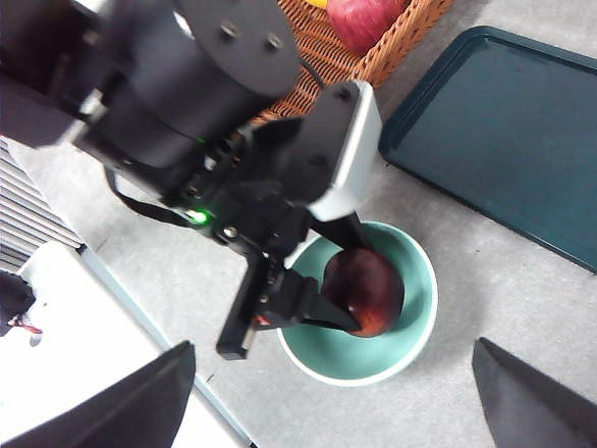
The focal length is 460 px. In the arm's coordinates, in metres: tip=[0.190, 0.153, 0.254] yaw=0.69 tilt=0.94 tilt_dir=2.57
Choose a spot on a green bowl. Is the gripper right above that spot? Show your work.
Green bowl: pixel (338, 357)
Where the gripper would land: (463, 443)
Gap right in the picture ≈ -0.078 m
Gap up in the picture ≈ 0.056 m
Picture right, in the arm's axes = (cos(yaw), sin(yaw)) = (cos(0.69), sin(0.69)) = (0.771, 0.637)
Picture up, in the arm's axes = (-sin(yaw), cos(yaw)) = (-0.637, 0.771)
Move = gap right * picture right + gap up * picture up = -0.078 * (0.771, 0.637) + 0.056 * (-0.637, 0.771) = (-0.096, -0.007) m
New position = tip + move = (0.190, 0.153) + (-0.096, -0.007) = (0.094, 0.146) m
Distance to move = sqrt((-0.096)^2 + (-0.007)^2) = 0.096 m
Lined up (within 0.02 m)? 0.096 >= 0.02, so no
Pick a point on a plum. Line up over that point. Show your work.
Plum: pixel (363, 285)
Where the gripper would land: (463, 443)
Gap right in the picture ≈ -0.042 m
Gap up in the picture ≈ 0.089 m
Picture right, in the arm's axes = (cos(yaw), sin(yaw)) = (cos(0.69), sin(0.69)) = (0.771, 0.637)
Picture up, in the arm's axes = (-sin(yaw), cos(yaw)) = (-0.637, 0.771)
Move = gap right * picture right + gap up * picture up = -0.042 * (0.771, 0.637) + 0.089 * (-0.637, 0.771) = (-0.089, 0.042) m
New position = tip + move = (0.190, 0.153) + (-0.089, 0.042) = (0.101, 0.195) m
Distance to move = sqrt((-0.089)^2 + 0.042^2) = 0.098 m
Lined up before the move (within 0.02 m)? 0.098 >= 0.02, so no
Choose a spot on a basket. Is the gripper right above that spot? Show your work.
Basket: pixel (322, 50)
Where the gripper would land: (463, 443)
Gap right in the picture ≈ -0.094 m
Gap up in the picture ≈ 0.386 m
Picture right, in the arm's axes = (cos(yaw), sin(yaw)) = (cos(0.69), sin(0.69)) = (0.771, 0.637)
Picture up, in the arm's axes = (-sin(yaw), cos(yaw)) = (-0.637, 0.771)
Move = gap right * picture right + gap up * picture up = -0.094 * (0.771, 0.637) + 0.386 * (-0.637, 0.771) = (-0.318, 0.238) m
New position = tip + move = (0.190, 0.153) + (-0.318, 0.238) = (-0.128, 0.391) m
Distance to move = sqrt((-0.318)^2 + 0.238^2) = 0.397 m
Lined up (within 0.02 m)? 0.397 >= 0.02, so no
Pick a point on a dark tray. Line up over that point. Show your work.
Dark tray: pixel (531, 130)
Where the gripper would land: (463, 443)
Gap right in the picture ≈ 0.087 m
Gap up in the picture ≈ 0.234 m
Picture right, in the arm's axes = (cos(yaw), sin(yaw)) = (cos(0.69), sin(0.69)) = (0.771, 0.637)
Picture up, in the arm's axes = (-sin(yaw), cos(yaw)) = (-0.637, 0.771)
Move = gap right * picture right + gap up * picture up = 0.087 * (0.771, 0.637) + 0.234 * (-0.637, 0.771) = (-0.082, 0.236) m
New position = tip + move = (0.190, 0.153) + (-0.082, 0.236) = (0.108, 0.389) m
Distance to move = sqrt((-0.082)^2 + 0.236^2) = 0.250 m
Lined up before the move (within 0.02 m)? 0.250 >= 0.02, so no
